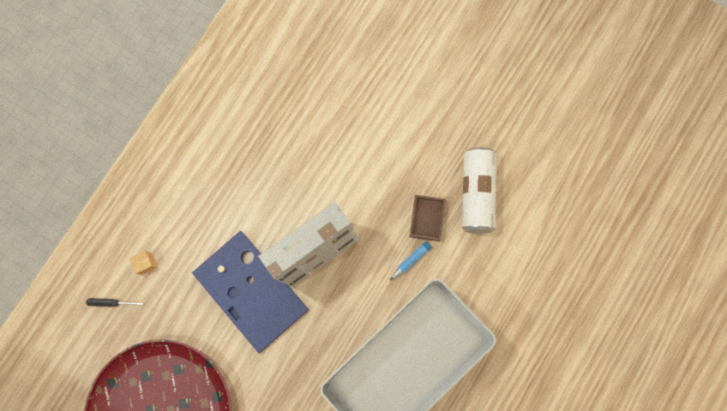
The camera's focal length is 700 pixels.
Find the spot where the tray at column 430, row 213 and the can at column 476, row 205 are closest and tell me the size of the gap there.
around 2.8 cm
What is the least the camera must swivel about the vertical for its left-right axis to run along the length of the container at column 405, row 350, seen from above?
around 43°
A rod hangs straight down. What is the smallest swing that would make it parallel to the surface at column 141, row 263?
around 90°
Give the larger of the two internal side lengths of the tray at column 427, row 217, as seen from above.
around 6.2 cm
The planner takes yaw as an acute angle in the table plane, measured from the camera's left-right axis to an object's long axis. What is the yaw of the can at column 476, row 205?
around 87°
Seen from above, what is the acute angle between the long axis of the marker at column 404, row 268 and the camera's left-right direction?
around 42°
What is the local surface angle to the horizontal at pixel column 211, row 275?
around 0°
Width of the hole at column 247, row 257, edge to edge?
around 2.2 cm
